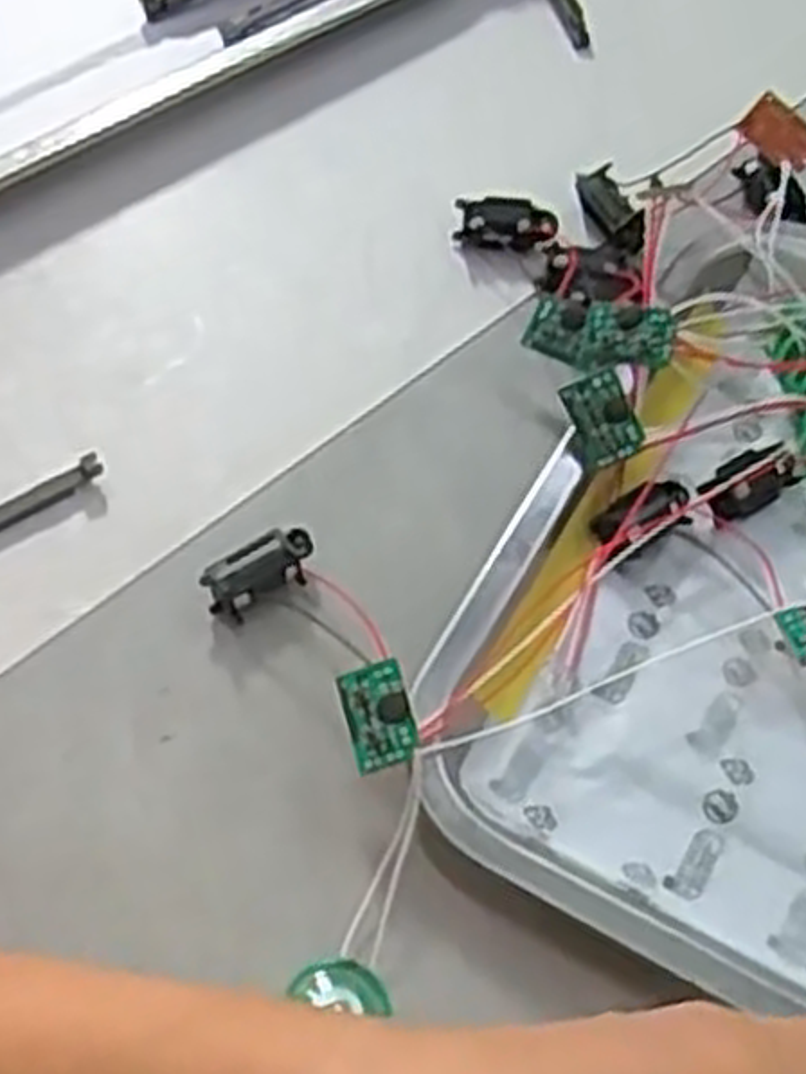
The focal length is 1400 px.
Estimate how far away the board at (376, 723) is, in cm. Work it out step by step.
Opposite edges: (364, 665), (393, 767)
Physical span ≈ 2.9 cm
Apparent span = √((393 - 364)² + (767 - 665)²) = 106 px
Depth = focal length · physical span / apparent span = 1400 · 2.9 / 106 = 38.3 cm
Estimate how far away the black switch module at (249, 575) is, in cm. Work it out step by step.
Opposite edges: (209, 606), (313, 543)
Physical span ≈ 3.7 cm
Apparent span = √((313 - 209)² + (606 - 543)²) = 122 px
Depth = focal length · physical span / apparent span = 1400 · 3.7 / 122 = 42.5 cm
